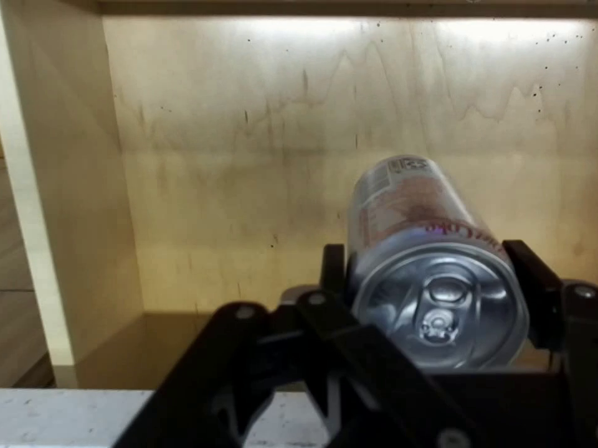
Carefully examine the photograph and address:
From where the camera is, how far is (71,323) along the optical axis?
26.9 cm

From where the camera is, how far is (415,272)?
0.133m

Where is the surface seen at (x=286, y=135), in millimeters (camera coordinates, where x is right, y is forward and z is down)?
(-8, 306, -59)

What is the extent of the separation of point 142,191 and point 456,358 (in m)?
0.256

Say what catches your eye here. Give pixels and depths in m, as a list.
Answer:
- drawer floor (237, 187): 0.321 m

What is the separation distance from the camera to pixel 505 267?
0.430ft

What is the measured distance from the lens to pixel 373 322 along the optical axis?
139 millimetres

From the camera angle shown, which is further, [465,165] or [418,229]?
[465,165]

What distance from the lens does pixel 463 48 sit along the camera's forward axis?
276 millimetres

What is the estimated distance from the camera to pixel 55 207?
255 millimetres

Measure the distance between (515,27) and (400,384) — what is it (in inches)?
10.35

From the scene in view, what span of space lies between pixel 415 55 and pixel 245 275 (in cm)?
19.1

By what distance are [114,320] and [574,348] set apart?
0.956ft

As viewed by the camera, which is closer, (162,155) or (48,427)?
(48,427)

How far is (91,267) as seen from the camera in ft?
0.951

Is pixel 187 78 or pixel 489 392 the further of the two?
pixel 187 78

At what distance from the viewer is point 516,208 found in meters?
0.303

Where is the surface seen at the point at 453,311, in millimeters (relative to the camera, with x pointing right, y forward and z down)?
(48, 137, 27)
